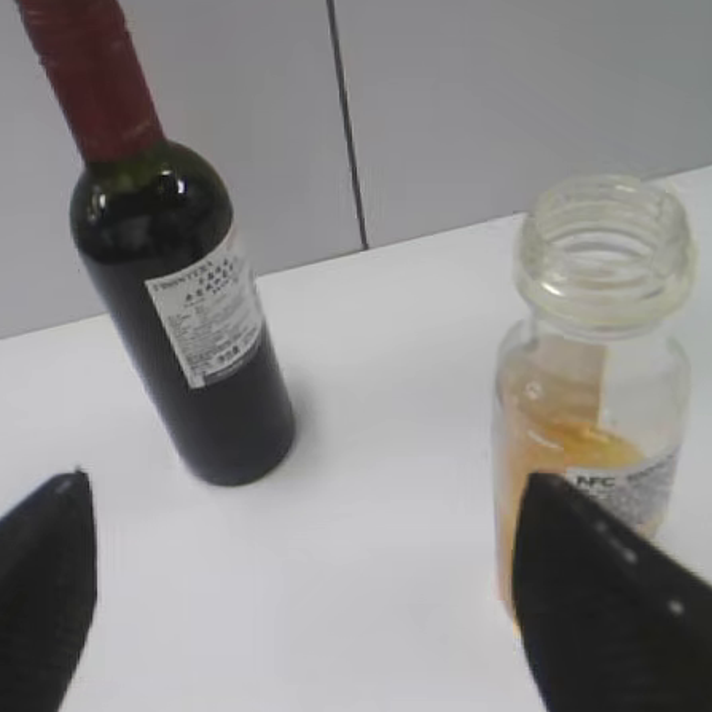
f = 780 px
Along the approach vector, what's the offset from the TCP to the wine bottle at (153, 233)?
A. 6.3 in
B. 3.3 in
A
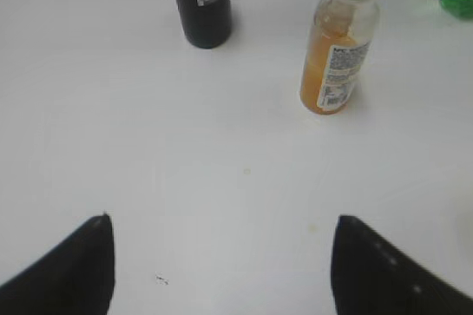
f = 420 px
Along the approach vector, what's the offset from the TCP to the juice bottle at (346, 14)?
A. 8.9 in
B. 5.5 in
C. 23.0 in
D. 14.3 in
A
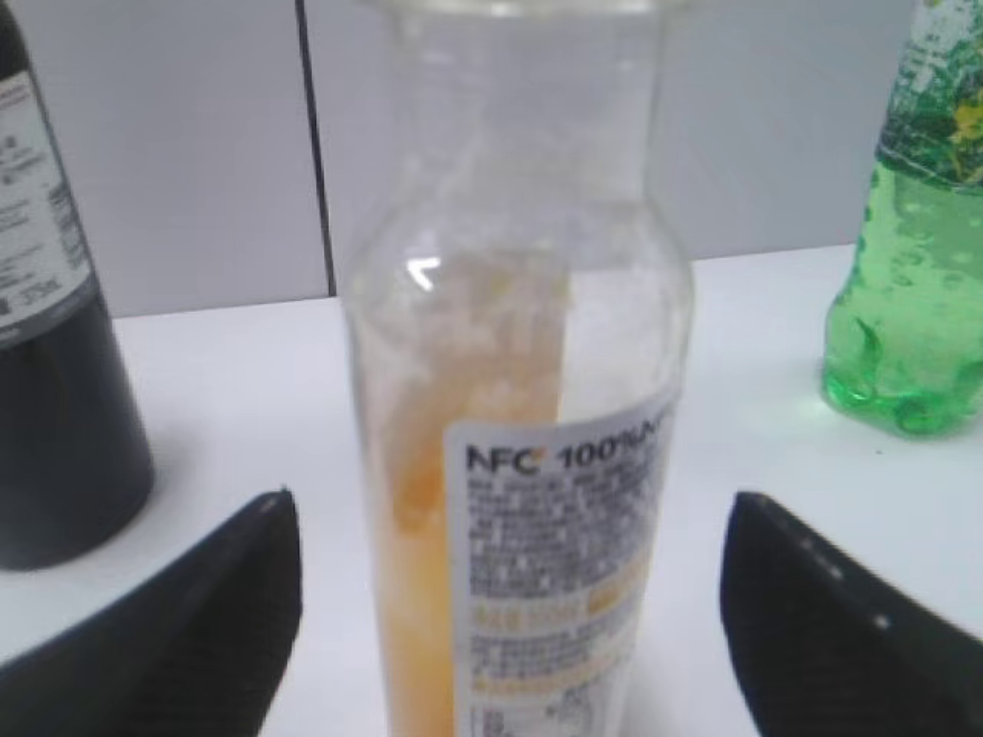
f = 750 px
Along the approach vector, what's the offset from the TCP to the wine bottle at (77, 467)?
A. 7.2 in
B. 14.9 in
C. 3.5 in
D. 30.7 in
C
